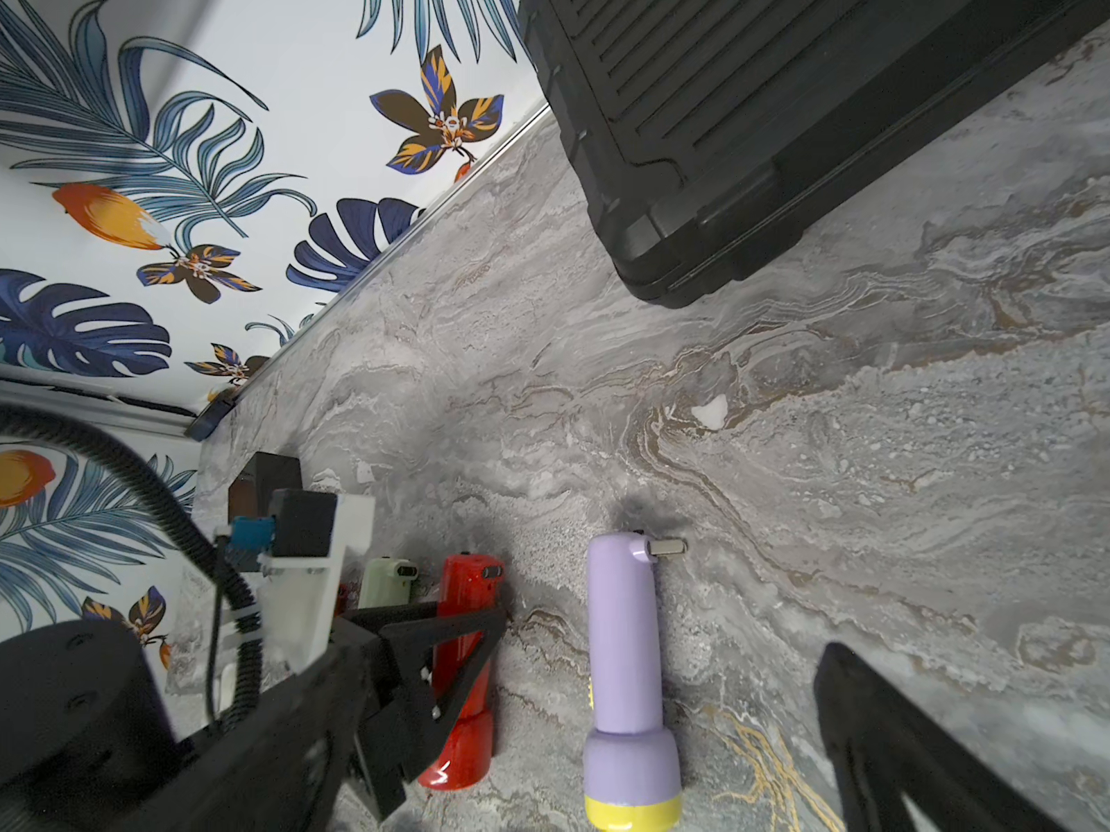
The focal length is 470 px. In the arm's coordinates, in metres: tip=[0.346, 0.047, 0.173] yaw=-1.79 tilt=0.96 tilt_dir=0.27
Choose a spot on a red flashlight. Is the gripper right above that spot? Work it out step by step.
Red flashlight: pixel (470, 582)
Going straight down, the gripper lands at: (785, 626)
Gap right in the picture ~ -0.183 m
Gap up in the picture ~ 0.019 m
Picture right, in the arm's axes = (cos(yaw), sin(yaw)) = (cos(-1.79), sin(-1.79)) = (-0.217, -0.976)
Picture up, in the arm's axes = (-sin(yaw), cos(yaw)) = (0.976, -0.217)
Move = gap right * picture right + gap up * picture up = -0.183 * (-0.217, -0.976) + 0.019 * (0.976, -0.217) = (0.058, 0.174) m
Target = tip + move = (0.346, 0.047) + (0.058, 0.174) = (0.404, 0.221) m
Length of the move = sqrt(0.058**2 + 0.174**2) = 0.183 m
Lined up (within 0.02 m)? 0.183 >= 0.02, so no
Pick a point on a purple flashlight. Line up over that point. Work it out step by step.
Purple flashlight: pixel (633, 772)
Going straight down, the gripper lands at: (785, 626)
Gap right in the picture ~ -0.066 m
Gap up in the picture ~ -0.058 m
Picture right, in the arm's axes = (cos(yaw), sin(yaw)) = (cos(-1.79), sin(-1.79)) = (-0.217, -0.976)
Picture up, in the arm's axes = (-sin(yaw), cos(yaw)) = (0.976, -0.217)
Move = gap right * picture right + gap up * picture up = -0.066 * (-0.217, -0.976) + (-0.058) * (0.976, -0.217) = (-0.042, 0.077) m
Target = tip + move = (0.346, 0.047) + (-0.042, 0.077) = (0.304, 0.124) m
Length of the move = sqrt((-0.042)**2 + 0.077**2) = 0.088 m
Already lined up (within 0.02 m)? 0.088 >= 0.02, so no
